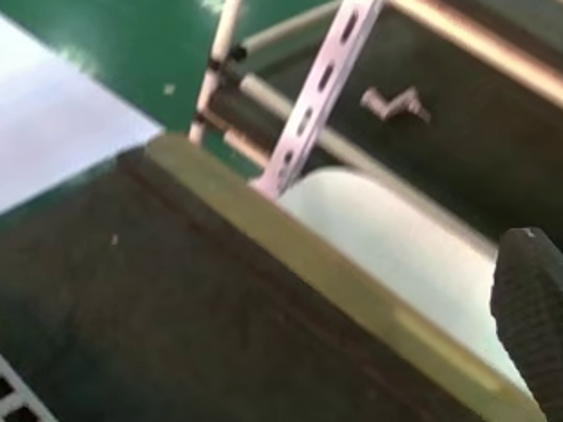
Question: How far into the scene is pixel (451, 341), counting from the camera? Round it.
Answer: Maybe 0.53 metres.

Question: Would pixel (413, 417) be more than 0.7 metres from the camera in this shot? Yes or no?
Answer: No

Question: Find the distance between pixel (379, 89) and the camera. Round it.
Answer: Maybe 1.51 metres.

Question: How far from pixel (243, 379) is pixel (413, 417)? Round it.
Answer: I'd say 0.11 metres.

